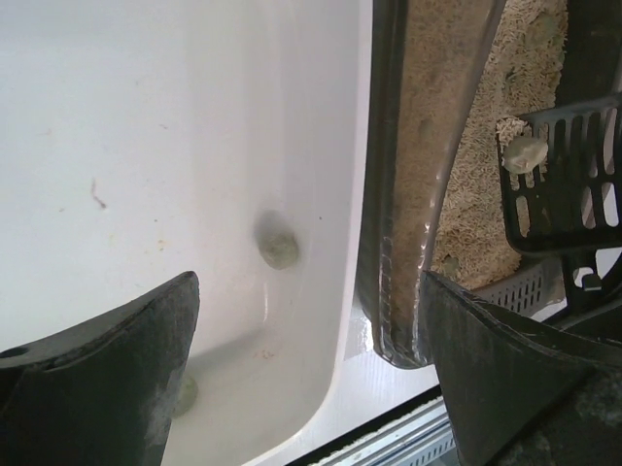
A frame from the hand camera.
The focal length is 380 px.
(1) To push the white tray located at (195, 116) off the farther of the photo's left and right edges, which side of it do I poke, right or left?
Solution: left
(2) If the frame stays fixed, which way must the picture move to put the litter box located at (595, 23) in the centre, left or right?
Solution: left
